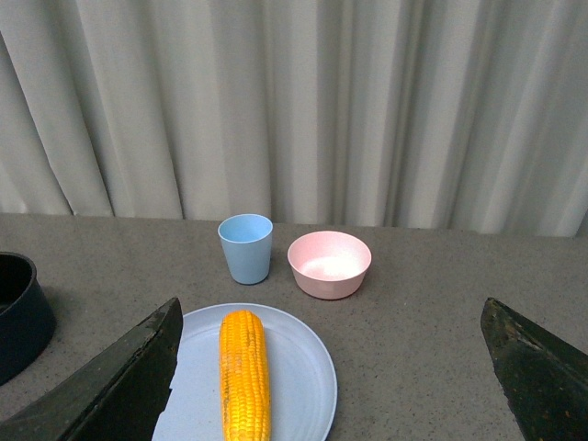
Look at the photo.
Along the gripper's pointing direction, the corn at 242,340 lies ahead of the fingertips by 19.0cm.
Only counting the approach direction, the plate at 303,378 is forward of the fingertip plane by 17.8cm.
Depth aside, aligning with the corn at 242,340 needs a move of 6.3cm to the left and 22.2cm down.
